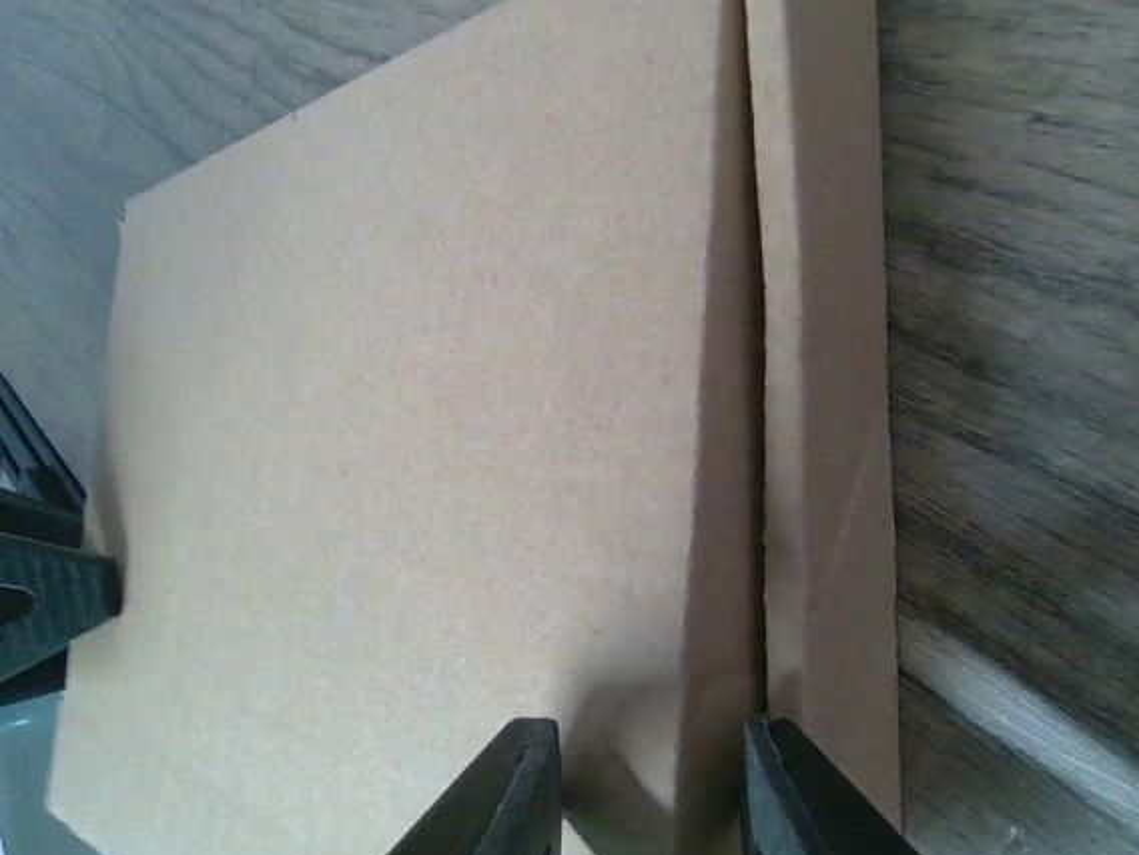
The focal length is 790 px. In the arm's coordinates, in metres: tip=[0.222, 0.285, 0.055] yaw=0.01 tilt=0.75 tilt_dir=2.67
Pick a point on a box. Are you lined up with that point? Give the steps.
Box: at (404, 444)
Spot straight below the gripper: (650, 764)
Error right in the image ≈ -0.053 m
Error up in the image ≈ 0.037 m
Image right, in the arm's axes = (cos(yaw), sin(yaw)) = (cos(0.01), sin(0.01)) = (1.000, 0.010)
Image up, in the arm's axes = (-sin(yaw), cos(yaw)) = (-0.010, 1.000)
Move = error right · image right + error up · image up = -0.053 · (1.000, 0.010) + 0.037 · (-0.010, 1.000) = (-0.053, 0.036) m
Goal = tip + move = (0.222, 0.285) + (-0.053, 0.036) = (0.169, 0.321) m
Length of the move = √((-0.053)² + 0.036²) = 0.064 m
Lined up (within 0.02 m)? 0.064 ≥ 0.02, so no
